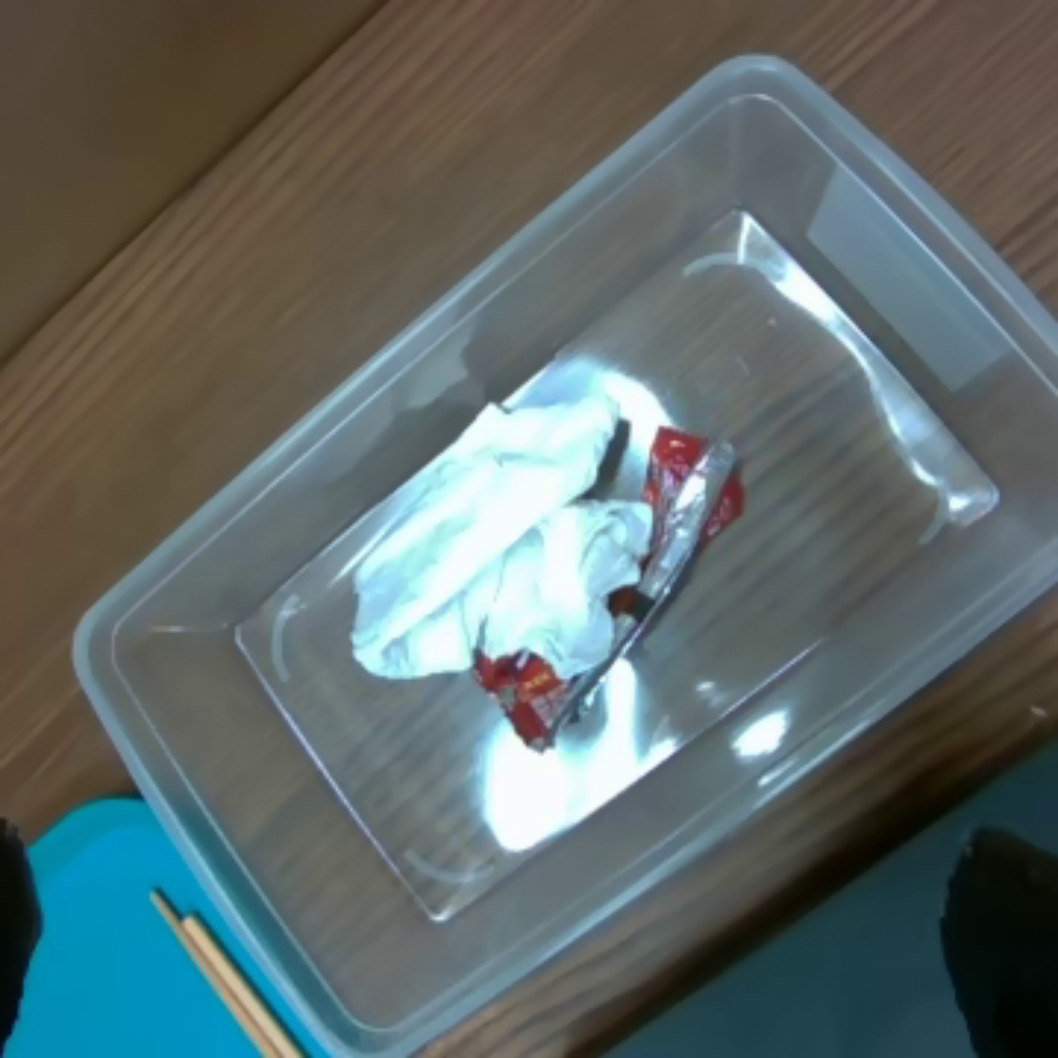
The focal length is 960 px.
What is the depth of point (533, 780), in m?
0.401
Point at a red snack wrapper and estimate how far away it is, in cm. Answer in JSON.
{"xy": [515, 677], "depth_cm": 37.1}
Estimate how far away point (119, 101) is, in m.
0.388
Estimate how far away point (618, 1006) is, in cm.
39.0
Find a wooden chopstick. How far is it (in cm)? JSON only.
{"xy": [221, 974], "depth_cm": 41.7}
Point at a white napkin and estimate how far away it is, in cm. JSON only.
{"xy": [489, 571], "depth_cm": 37.5}
